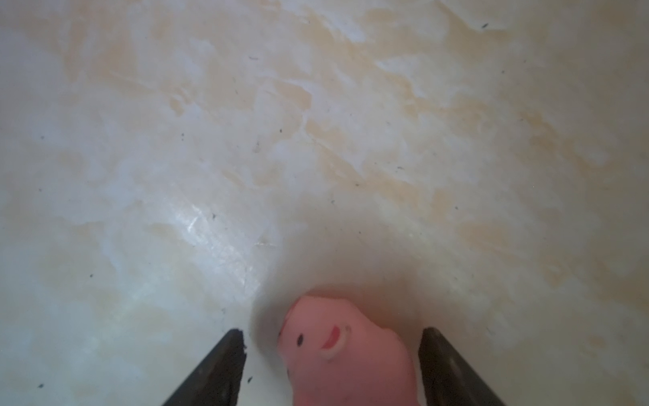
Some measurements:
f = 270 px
Depth reading at the spot at (318, 126)?
Answer: about 0.098 meters
How far does the point at (286, 162) lie from the point of view of this shot?
Answer: about 0.101 meters
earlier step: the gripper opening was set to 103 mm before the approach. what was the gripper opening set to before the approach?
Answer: 103 mm
Looking at this photo, what's the depth of the point at (64, 343)?
Answer: about 0.117 meters
Now determine: the pig at (350, 372) or the point at (117, 200), which is farther from the camera?
Answer: the point at (117, 200)
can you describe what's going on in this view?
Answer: the camera looks down at a pale, marbled surface with tan patches and small dark specks. a small pink toy sits at the bottom edge between two dark gripper fingers, and the rest of the surface looks clear.
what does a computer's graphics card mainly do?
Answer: it handles the work of drawing images and video for the screen.
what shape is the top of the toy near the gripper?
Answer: it's rounded and a bit lumpy, like a soft dome.
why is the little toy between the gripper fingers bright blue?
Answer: it isn't blue, the toy between the fingers is pink.
